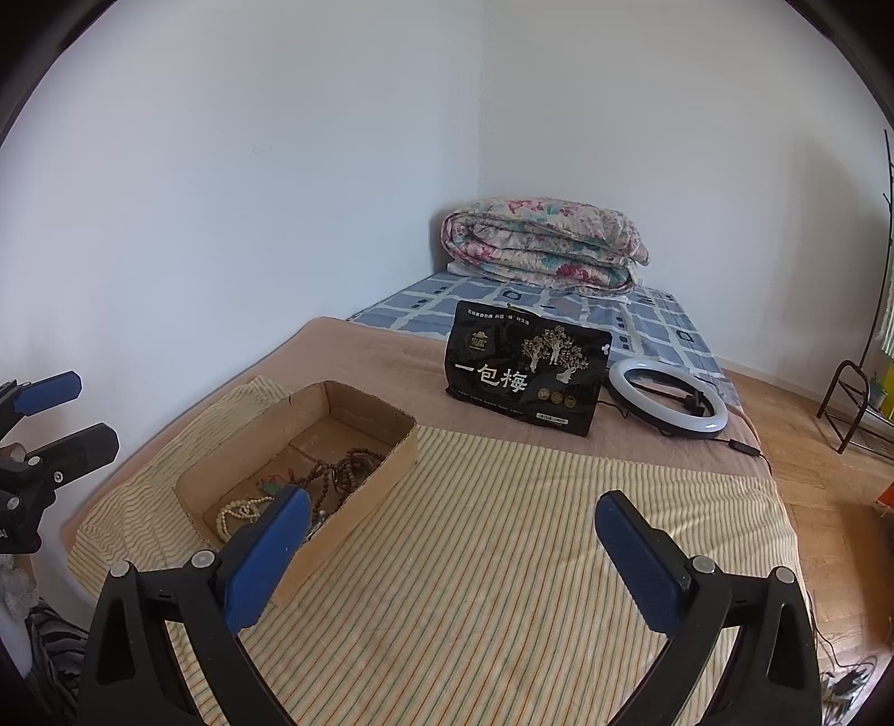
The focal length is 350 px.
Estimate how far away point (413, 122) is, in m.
0.864
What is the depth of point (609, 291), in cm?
109.3
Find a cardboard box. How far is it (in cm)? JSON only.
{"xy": [327, 419], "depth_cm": 46.8}
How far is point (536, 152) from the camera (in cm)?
129.6
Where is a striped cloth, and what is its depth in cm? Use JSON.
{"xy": [476, 601], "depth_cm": 26.7}
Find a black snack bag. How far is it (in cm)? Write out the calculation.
Location: (519, 364)
Endpoints: (511, 416), (537, 315)
Span in pixels = √((537 − 511)² + (416 − 315)²) = 104 px
Actual span ≈ 15.2 cm
Depth = focal length × actual span ÷ span in pixels = 350 × 15.2 ÷ 104 = 51.2 cm
